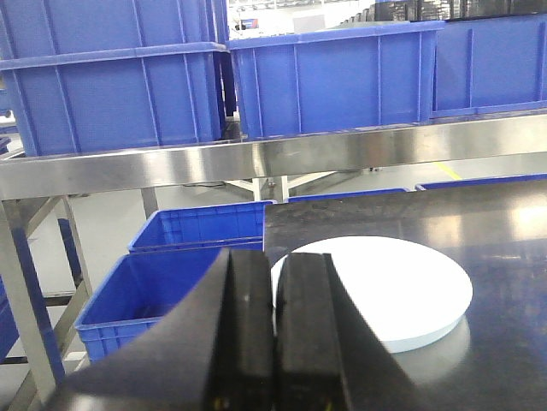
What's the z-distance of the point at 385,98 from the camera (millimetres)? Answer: 715 millimetres.
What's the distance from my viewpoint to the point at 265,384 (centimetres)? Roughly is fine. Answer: 8 centimetres.
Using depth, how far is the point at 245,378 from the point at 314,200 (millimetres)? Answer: 606 millimetres.
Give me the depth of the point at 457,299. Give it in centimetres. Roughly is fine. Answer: 36 centimetres.
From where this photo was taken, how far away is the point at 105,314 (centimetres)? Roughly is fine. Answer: 103 centimetres.
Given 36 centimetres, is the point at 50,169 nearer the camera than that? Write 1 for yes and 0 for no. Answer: 0
